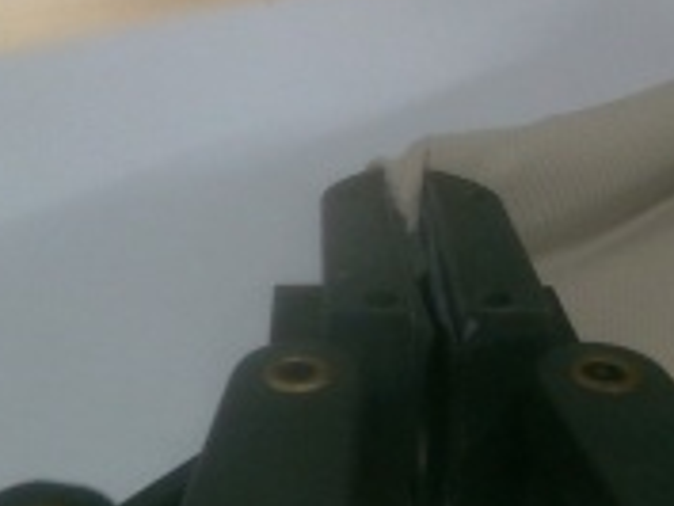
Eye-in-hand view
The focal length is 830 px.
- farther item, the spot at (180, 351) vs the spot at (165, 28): The spot at (165, 28)
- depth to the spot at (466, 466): 3 inches
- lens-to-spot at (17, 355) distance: 6 inches
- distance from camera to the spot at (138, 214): 7 inches
